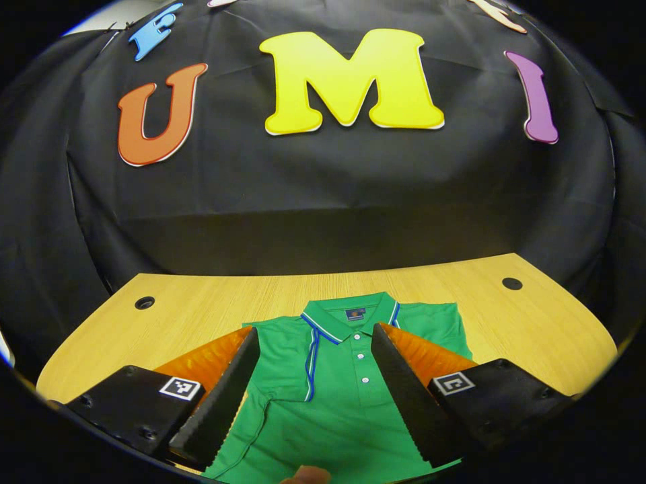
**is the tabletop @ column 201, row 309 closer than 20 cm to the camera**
no

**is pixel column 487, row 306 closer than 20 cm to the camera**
no

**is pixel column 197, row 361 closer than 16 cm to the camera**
yes

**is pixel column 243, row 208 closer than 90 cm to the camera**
yes

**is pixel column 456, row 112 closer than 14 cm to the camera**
no

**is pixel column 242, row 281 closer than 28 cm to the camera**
no

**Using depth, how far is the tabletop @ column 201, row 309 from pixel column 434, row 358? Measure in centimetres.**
~39.5 cm

